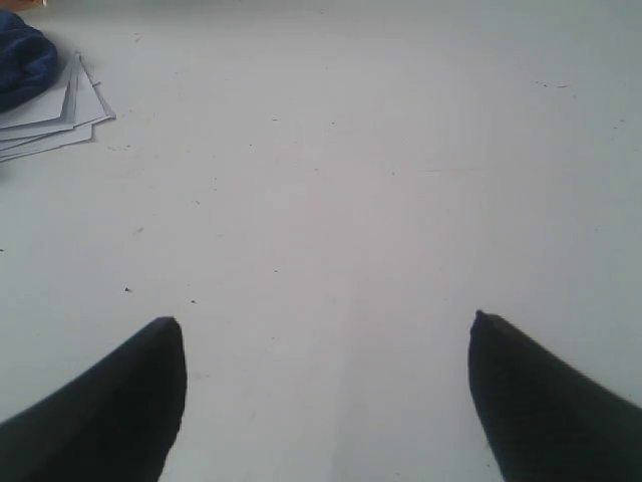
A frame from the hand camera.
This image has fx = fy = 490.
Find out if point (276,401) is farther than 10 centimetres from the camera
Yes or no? Yes.
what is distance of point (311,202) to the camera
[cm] Around 29.8 centimetres.
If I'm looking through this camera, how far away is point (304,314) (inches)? Approximately 9.6 inches.
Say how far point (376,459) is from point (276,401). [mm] About 48 millimetres.
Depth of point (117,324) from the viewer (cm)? Its depth is about 24.2 centimetres.
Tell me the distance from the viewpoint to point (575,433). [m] I'd estimate 0.075 metres.
